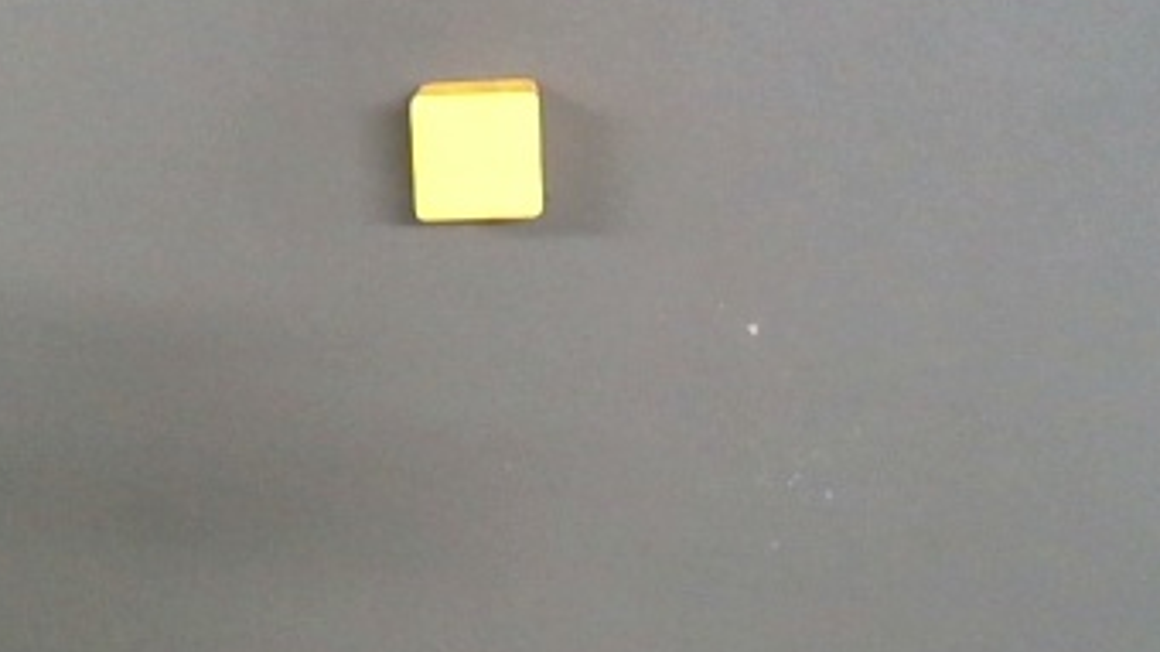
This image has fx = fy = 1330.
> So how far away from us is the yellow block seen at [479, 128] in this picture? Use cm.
51.9
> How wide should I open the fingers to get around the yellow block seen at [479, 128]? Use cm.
5.0
